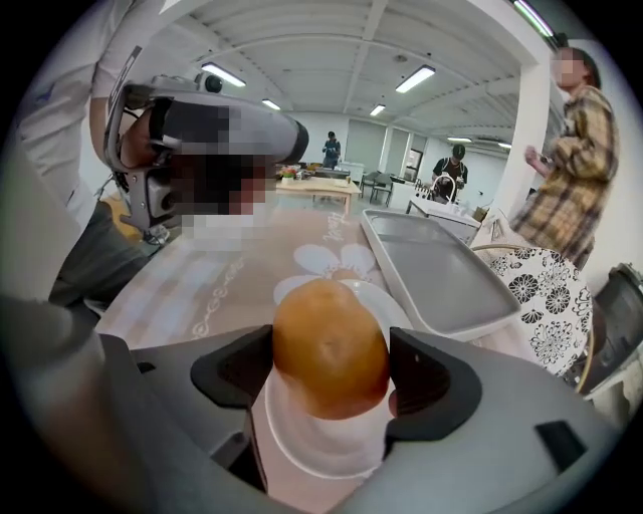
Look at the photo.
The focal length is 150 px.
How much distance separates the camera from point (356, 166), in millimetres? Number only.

4959

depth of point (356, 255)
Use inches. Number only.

9.6

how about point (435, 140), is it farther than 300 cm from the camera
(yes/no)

Yes.

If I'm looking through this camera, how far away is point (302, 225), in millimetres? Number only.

311

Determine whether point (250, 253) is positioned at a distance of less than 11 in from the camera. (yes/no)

Yes.

